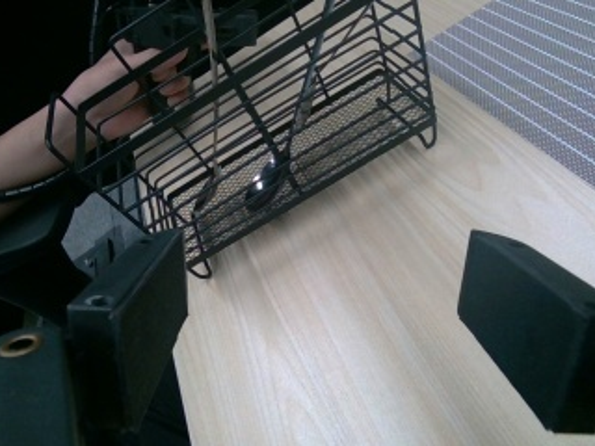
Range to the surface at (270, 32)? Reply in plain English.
From where the picture was taken, the surface at (270, 32) is about 48.6cm away.
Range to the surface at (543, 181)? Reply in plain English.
From where the picture was taken, the surface at (543, 181) is about 24.9cm away.
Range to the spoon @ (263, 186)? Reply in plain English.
From where the picture was taken, the spoon @ (263, 186) is about 29.0cm away.
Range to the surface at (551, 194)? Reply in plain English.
From where the picture was taken, the surface at (551, 194) is about 24.3cm away.
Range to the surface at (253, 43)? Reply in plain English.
From where the picture was taken, the surface at (253, 43) is about 35.1cm away.
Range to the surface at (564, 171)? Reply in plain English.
From where the picture was taken, the surface at (564, 171) is about 24.8cm away.
